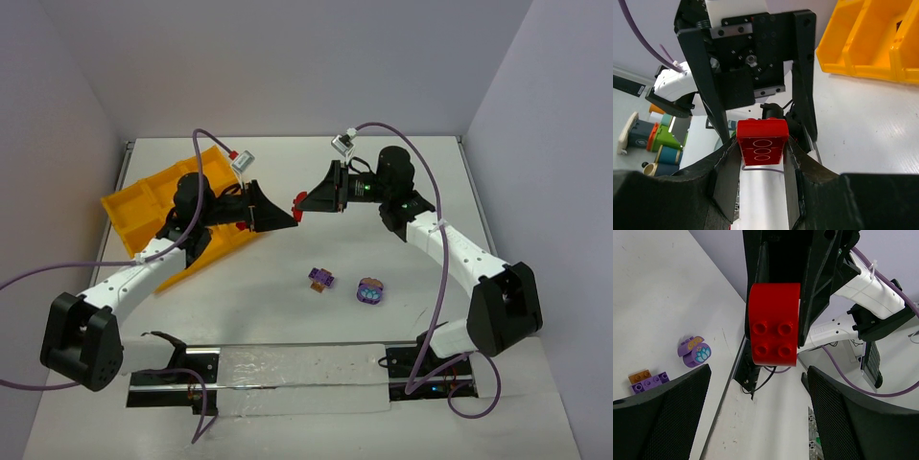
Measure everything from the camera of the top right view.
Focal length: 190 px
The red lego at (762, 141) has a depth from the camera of 12.5 centimeters.
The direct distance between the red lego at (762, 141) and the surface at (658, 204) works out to 8.5 centimeters.
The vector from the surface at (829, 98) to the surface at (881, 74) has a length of 17.8 centimeters.
